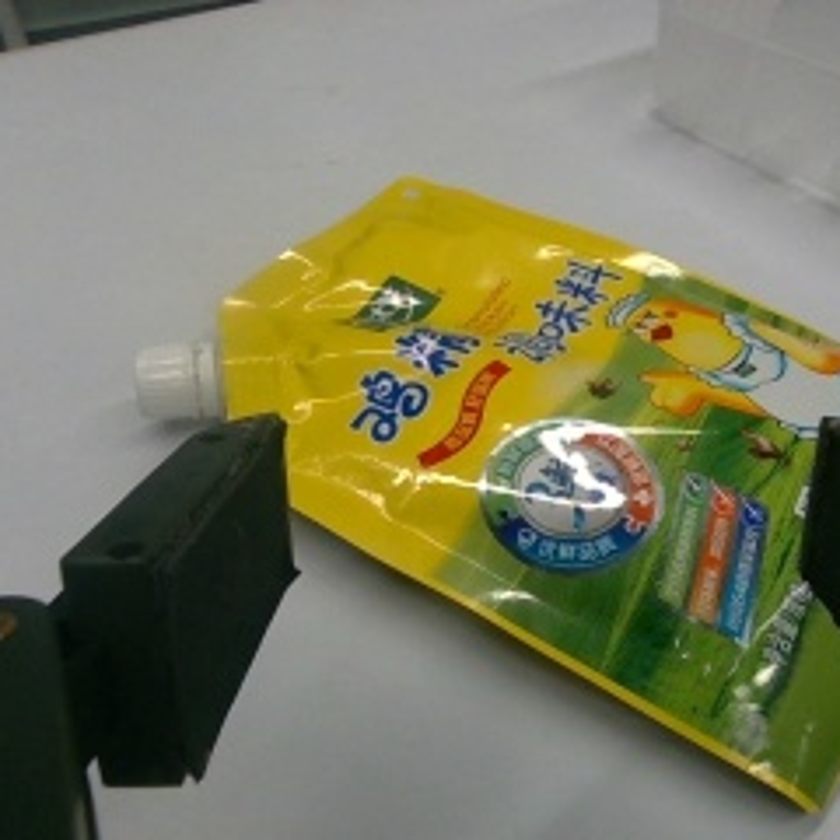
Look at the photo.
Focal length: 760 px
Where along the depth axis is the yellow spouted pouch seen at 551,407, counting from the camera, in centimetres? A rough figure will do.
19 cm

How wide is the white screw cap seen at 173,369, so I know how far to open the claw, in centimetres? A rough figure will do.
2 cm

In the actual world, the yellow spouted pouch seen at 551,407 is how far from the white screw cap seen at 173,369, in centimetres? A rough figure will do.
10 cm

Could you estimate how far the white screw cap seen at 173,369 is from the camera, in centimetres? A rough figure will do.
20 cm

